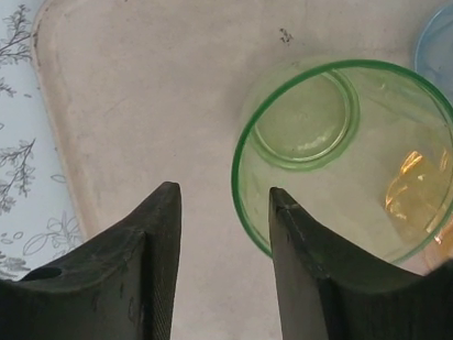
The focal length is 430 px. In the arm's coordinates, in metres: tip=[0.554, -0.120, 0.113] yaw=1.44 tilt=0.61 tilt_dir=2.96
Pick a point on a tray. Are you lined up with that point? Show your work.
Tray: at (150, 56)
Spot straight below the gripper: (219, 129)
Offset right in the image: about -0.037 m
Offset up in the image: about 0.041 m
Image right, in the arm's axes = (cos(yaw), sin(yaw)) = (cos(1.44), sin(1.44)) = (0.130, 0.991)
Image up, in the arm's axes = (-sin(yaw), cos(yaw)) = (-0.991, 0.130)
Move = offset right * image right + offset up * image up = -0.037 * (0.130, 0.991) + 0.041 * (-0.991, 0.130) = (-0.045, -0.031) m
New position = tip + move = (0.554, -0.120) + (-0.045, -0.031) = (0.509, -0.151) m
Length of the move = sqrt((-0.045)^2 + (-0.031)^2) = 0.055 m
Lined up (within 0.02 m)? 0.055 >= 0.02, so no
